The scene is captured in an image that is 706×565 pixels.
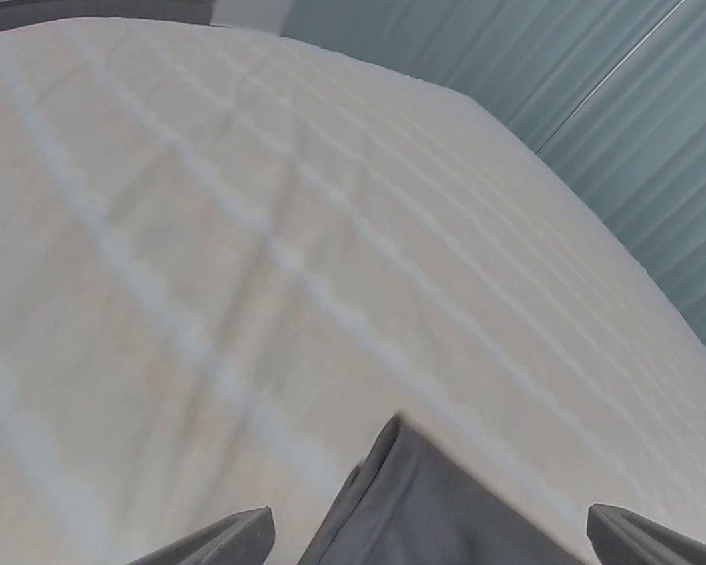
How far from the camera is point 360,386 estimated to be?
0.167 metres

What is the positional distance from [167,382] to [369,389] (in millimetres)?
92

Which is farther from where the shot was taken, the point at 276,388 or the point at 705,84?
the point at 705,84

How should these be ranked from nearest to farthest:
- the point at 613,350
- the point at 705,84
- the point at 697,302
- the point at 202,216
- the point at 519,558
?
1. the point at 519,558
2. the point at 202,216
3. the point at 613,350
4. the point at 705,84
5. the point at 697,302

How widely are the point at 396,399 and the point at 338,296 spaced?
0.068 metres

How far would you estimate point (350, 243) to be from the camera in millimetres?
240

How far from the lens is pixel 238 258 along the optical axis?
0.188m

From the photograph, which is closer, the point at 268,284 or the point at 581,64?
the point at 268,284

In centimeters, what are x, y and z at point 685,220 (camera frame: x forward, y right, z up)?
(102.8, 133.9, 33.0)

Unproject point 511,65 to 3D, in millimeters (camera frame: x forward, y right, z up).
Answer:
(1296, 622, 968)

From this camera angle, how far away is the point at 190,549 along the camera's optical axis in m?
0.062

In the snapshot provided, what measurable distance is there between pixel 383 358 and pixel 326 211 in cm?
11.8

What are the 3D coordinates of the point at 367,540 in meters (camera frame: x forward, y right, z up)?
(0.112, 0.002, -0.099)

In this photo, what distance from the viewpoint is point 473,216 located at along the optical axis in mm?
375

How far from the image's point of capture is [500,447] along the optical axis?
0.565ft

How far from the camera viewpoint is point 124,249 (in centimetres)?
16.1

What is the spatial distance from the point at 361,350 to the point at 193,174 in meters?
0.153

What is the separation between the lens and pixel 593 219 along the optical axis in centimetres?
90.8

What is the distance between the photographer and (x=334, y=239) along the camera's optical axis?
23.4 centimetres

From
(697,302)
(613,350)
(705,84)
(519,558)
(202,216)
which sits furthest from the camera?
(697,302)

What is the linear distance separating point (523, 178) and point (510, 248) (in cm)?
40.3

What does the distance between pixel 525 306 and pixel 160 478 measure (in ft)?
0.993

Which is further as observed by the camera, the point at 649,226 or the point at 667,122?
the point at 649,226
